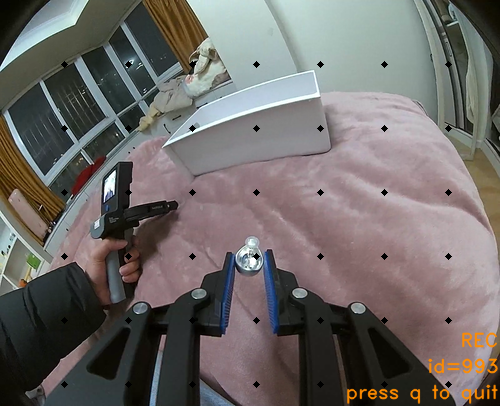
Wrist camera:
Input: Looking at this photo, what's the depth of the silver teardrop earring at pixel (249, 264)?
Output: Measured from the camera, the silver teardrop earring at pixel (249, 264) is 117 mm away.
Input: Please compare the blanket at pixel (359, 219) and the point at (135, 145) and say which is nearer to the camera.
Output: Of the blanket at pixel (359, 219) and the point at (135, 145), the one in front from the camera's view is the blanket at pixel (359, 219).
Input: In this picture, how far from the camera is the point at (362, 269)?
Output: The distance between the lens and the point at (362, 269) is 133 mm.
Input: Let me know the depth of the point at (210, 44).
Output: From the lens, the point at (210, 44) is about 967 mm away.
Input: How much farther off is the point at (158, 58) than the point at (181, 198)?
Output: Along the optical axis, the point at (158, 58) lies beyond the point at (181, 198) by 1300 mm.
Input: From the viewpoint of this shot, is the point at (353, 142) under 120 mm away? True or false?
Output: false
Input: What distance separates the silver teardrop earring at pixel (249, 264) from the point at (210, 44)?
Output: The Euclidean distance from the silver teardrop earring at pixel (249, 264) to the point at (210, 44) measures 1481 mm.
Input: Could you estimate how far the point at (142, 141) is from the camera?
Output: The point at (142, 141) is at a depth of 1855 mm.
